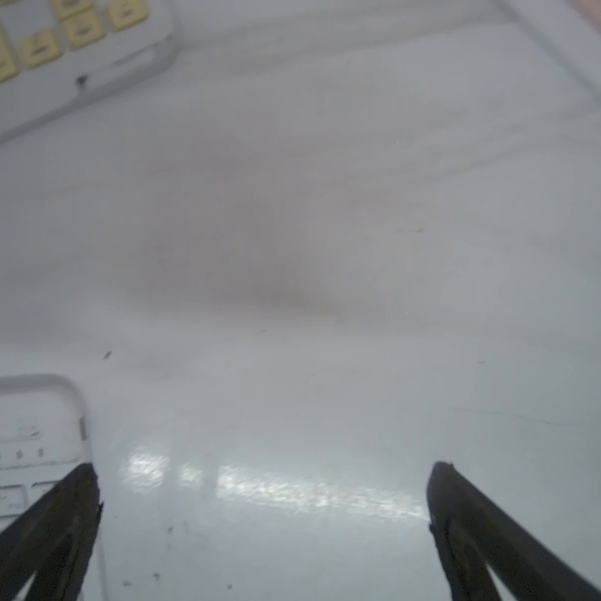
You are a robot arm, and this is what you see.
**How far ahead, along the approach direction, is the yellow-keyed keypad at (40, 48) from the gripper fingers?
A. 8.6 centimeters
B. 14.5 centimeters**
A

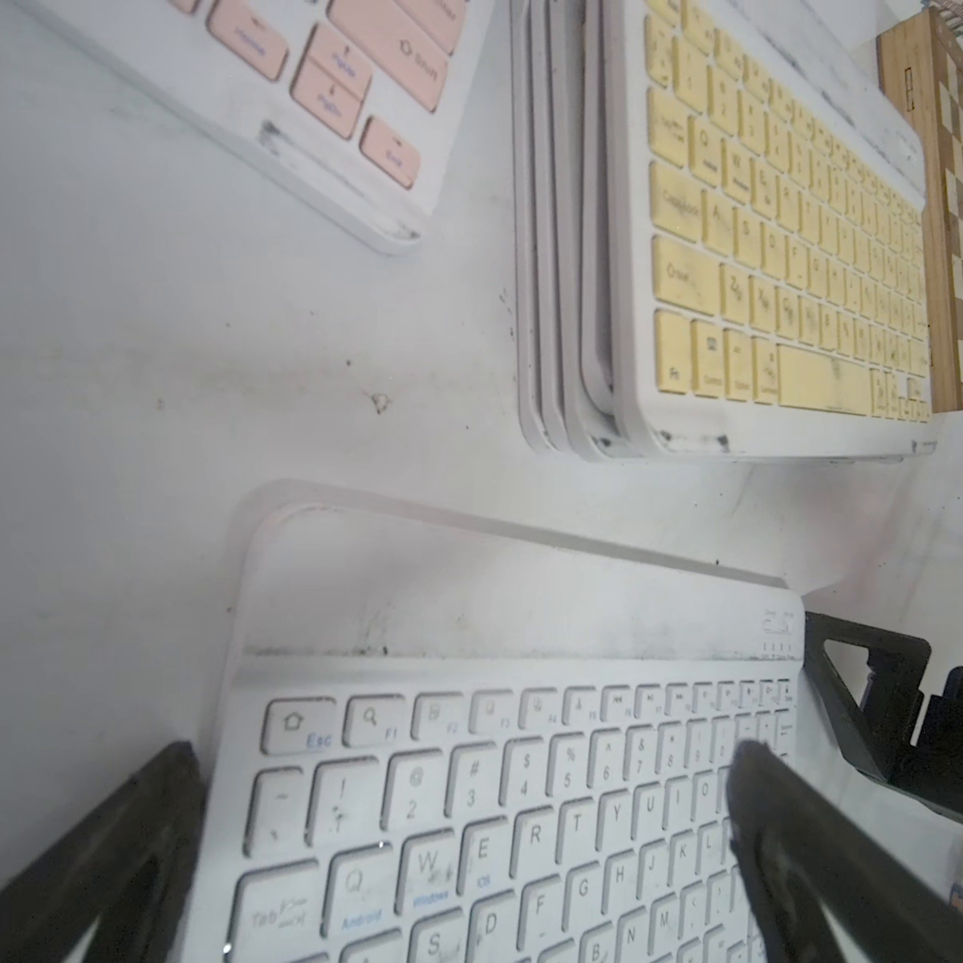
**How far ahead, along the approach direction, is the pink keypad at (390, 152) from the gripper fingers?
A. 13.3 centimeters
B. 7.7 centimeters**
B

